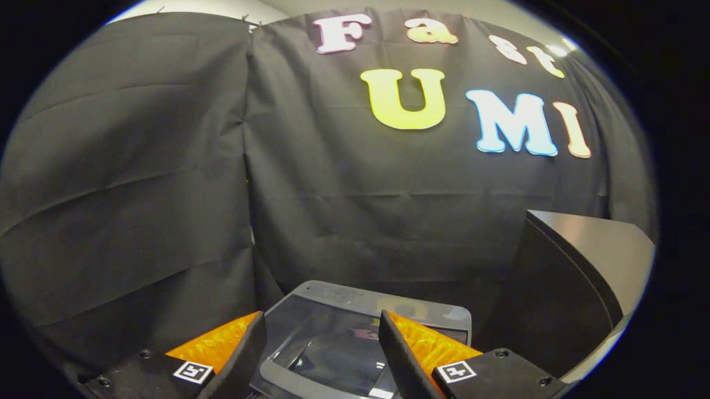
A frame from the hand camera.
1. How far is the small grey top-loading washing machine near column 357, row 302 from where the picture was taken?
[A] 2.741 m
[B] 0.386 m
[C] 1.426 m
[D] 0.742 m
[B] 0.386 m
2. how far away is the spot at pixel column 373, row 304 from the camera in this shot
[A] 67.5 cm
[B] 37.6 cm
[B] 37.6 cm
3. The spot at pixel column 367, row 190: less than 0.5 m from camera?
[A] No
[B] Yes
[A] No
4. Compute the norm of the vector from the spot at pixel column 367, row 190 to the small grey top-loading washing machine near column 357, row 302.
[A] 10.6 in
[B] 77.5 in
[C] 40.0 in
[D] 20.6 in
[D] 20.6 in
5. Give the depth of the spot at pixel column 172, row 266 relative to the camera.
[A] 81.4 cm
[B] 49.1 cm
[B] 49.1 cm
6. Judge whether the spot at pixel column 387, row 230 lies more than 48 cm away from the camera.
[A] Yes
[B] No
[A] Yes
